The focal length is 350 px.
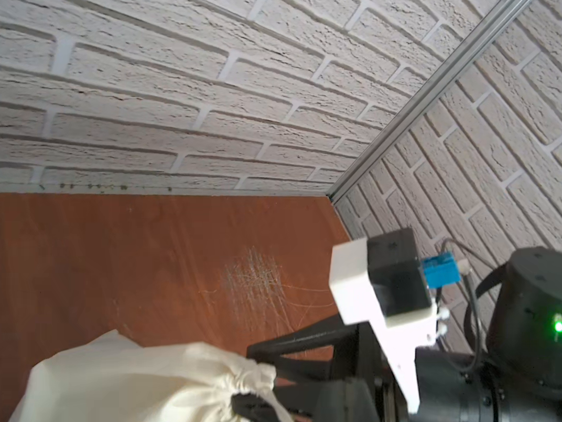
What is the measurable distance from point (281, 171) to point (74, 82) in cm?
39.5

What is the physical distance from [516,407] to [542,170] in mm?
506

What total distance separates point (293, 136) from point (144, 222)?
0.288m

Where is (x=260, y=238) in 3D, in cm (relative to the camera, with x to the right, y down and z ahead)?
(-3.1, 4.7, 68.2)

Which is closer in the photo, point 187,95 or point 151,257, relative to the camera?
point 187,95

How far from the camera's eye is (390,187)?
2.604ft

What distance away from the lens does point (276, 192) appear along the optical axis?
813mm

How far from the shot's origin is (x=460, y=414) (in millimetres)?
197

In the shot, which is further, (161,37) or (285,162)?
(285,162)

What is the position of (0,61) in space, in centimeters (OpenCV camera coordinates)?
(-27.4, -14.3, 40.8)

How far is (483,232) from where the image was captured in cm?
62.7

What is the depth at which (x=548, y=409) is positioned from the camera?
190 millimetres

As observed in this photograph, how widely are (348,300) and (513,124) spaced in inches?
23.78

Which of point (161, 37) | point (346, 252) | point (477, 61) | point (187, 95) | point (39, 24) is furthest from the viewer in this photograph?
point (477, 61)

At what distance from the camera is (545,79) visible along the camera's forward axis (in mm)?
537

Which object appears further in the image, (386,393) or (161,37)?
(161,37)

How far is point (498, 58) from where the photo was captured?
59.9cm

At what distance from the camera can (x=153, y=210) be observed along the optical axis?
0.603 meters

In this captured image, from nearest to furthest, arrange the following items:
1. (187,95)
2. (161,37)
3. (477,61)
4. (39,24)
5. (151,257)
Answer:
(39,24), (161,37), (187,95), (151,257), (477,61)

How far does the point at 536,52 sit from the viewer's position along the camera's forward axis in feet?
1.795

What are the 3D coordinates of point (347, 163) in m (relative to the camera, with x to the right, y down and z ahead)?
(0.166, -0.108, 0.837)

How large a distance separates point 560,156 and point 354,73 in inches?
15.05

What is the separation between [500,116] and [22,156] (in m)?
0.744
